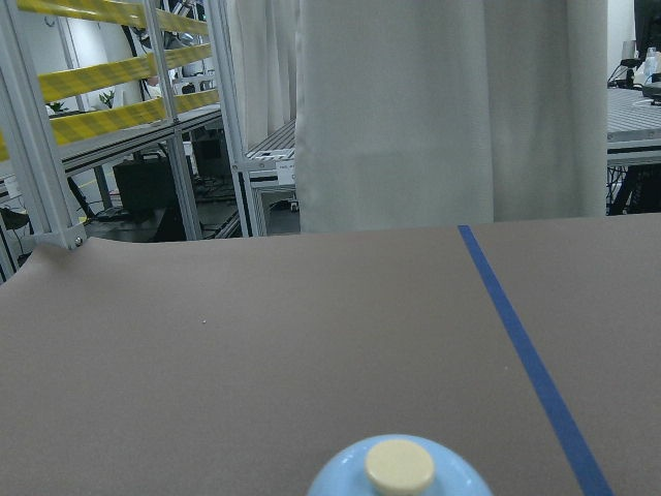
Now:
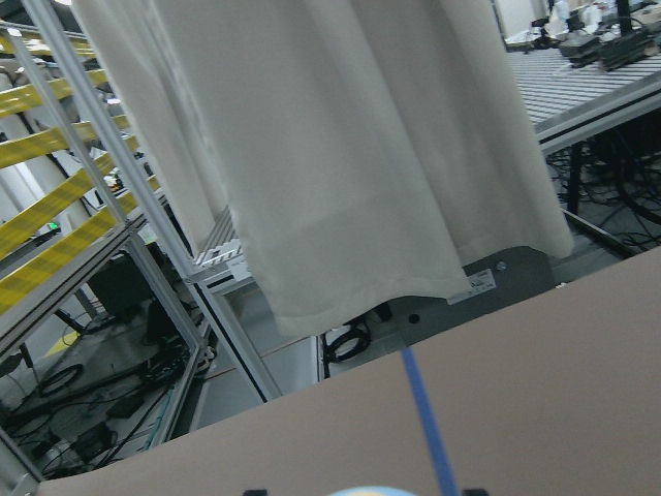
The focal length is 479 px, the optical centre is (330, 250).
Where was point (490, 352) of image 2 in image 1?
[538, 244]
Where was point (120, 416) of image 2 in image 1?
hidden
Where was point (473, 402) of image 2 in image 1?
[517, 267]
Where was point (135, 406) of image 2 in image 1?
hidden
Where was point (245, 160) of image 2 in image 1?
[329, 69]
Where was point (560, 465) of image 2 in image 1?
[594, 310]
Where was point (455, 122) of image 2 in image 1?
[536, 103]
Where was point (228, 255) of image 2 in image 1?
[279, 157]
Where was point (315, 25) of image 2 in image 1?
out of view
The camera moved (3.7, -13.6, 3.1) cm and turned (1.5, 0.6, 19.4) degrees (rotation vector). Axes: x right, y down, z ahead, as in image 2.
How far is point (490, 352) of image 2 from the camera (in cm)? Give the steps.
Match in image 1: (538, 244)
Lens distortion: small
With the camera's turn undone = (538, 244) rotated by (-1.5, -0.6, -19.4) degrees = (520, 189)
Disparity in y = 189 − 352 = -163 px
Pixels from centre = 189 − 250 = -61 px
Depth = (focal length × move down − pixels from centre × move ahead) / disparity = (479 × (-13.6) − (-61) × 3.1) / (-163) = (-6514.4 − (-189.1)) / (-163) = -6325.3 / (-163) = 38.8 cm
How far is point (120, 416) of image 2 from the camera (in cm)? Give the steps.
Match in image 1: hidden, so can't triangulate
Depth ≈ 213.5 cm
